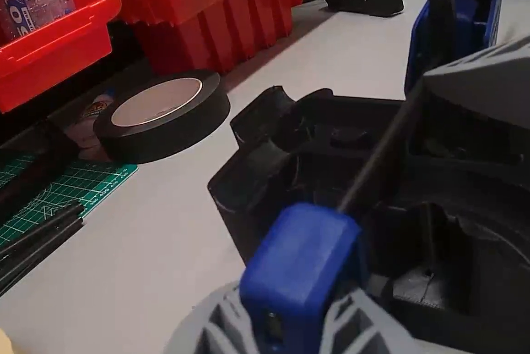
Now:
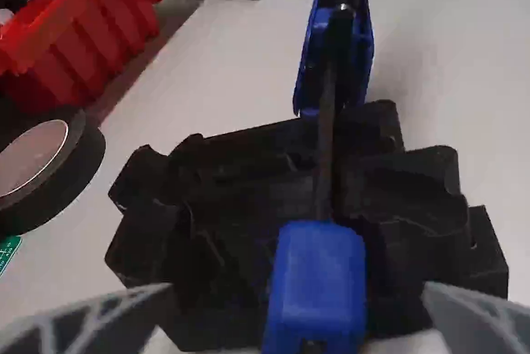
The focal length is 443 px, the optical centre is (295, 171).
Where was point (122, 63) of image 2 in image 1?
[254, 50]
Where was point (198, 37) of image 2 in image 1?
[328, 40]
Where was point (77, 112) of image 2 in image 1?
[212, 74]
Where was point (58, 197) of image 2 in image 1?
[182, 138]
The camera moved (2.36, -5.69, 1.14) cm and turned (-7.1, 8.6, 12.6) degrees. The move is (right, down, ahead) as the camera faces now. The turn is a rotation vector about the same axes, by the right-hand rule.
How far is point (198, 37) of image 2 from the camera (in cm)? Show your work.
Match in image 1: (328, 40)
Lens distortion: small
With the camera's turn undone = (328, 40) rotated by (7.1, -8.6, -12.6) degrees = (225, -20)
Shift in y = -20 - 37 = -57 px
Pixels from centre = -20 - 171 = -191 px
Depth = (focal length * move down - pixels from centre * move ahead) / shift = (443 * (-5.69) - (-191) * 1.14) / (-57) = (-2520.67 - (-217.74)) / (-57) = -2302.93 / (-57) = 40.4 cm
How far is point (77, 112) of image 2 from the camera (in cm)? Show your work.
Match in image 1: (212, 74)
Lens distortion: too large to triangulate
Estimated depth ≈ 33.4 cm
